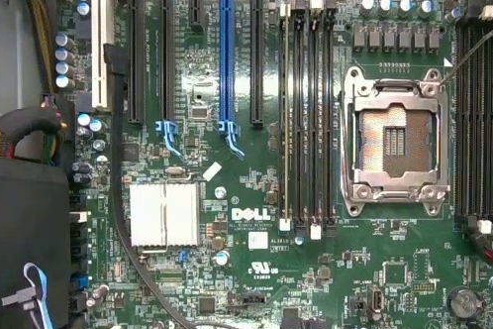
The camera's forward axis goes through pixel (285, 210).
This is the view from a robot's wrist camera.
- Estimate the camera-relative 3D coordinates of the heatsink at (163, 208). Units: inches. Axes: x right, y down, z forward.
= [-3.2, -0.1, 10.3]
- What are the coordinates, in inches, of the CPU socket in a camera-centered frame with axes x right, y down, z forward?
= [3.0, -2.5, 10.6]
